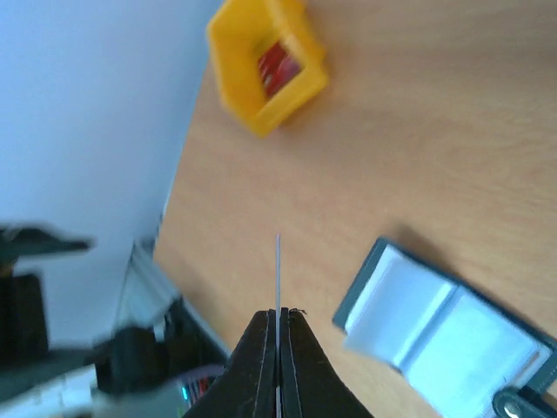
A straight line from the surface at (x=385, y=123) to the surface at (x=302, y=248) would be 17.2 cm long.
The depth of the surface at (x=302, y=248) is 41.6 cm.
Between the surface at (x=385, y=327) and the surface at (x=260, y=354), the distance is 27.9 cm.
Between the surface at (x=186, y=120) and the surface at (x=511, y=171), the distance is 60.7 cm.
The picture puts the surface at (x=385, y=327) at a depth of 31.3 cm.
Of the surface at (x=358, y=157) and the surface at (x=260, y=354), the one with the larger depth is the surface at (x=358, y=157).
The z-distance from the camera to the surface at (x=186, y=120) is 72.1 cm.
